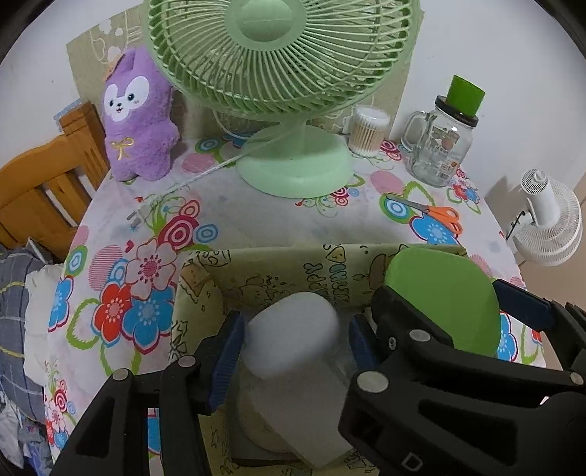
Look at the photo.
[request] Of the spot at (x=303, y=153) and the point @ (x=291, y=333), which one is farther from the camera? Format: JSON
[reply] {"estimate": "spot at (x=303, y=153)"}
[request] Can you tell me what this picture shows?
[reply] A black gripper holds a round white object over an open box on a table with a flowery cloth, with a green fan, a purple plush toy, a glass jar and scissors nearby.
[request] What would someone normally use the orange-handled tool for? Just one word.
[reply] Cutting
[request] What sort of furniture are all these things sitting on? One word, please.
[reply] Table
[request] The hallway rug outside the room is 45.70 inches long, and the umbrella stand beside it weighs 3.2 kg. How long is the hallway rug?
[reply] 45.70 inches
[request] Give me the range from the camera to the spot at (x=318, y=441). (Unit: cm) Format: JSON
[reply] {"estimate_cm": 9.9}
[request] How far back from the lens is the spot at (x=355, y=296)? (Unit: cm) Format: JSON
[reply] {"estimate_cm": 17.6}
